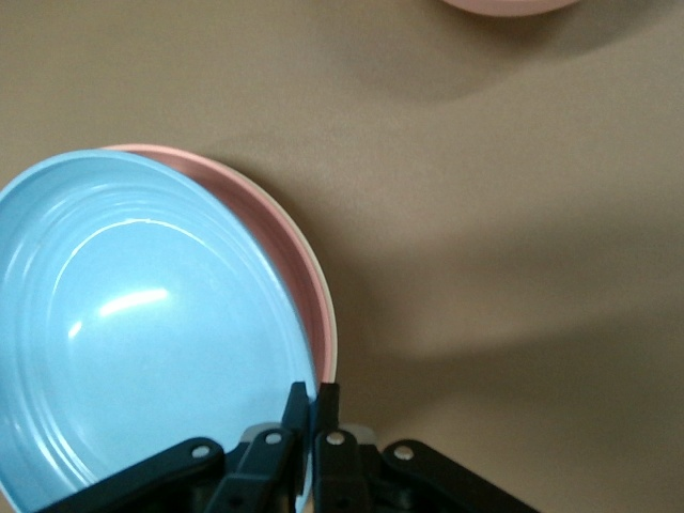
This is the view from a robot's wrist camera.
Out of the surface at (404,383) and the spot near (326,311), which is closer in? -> the spot near (326,311)
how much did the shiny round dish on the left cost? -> can't tell from the photo
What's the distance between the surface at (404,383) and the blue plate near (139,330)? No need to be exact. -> 14 cm
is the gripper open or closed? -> closed
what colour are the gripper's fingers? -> black
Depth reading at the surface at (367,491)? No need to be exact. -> 9 cm
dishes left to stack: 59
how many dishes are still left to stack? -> there are 59 dishes left to stack.
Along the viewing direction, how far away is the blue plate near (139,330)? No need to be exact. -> 17 cm
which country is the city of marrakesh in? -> morocco
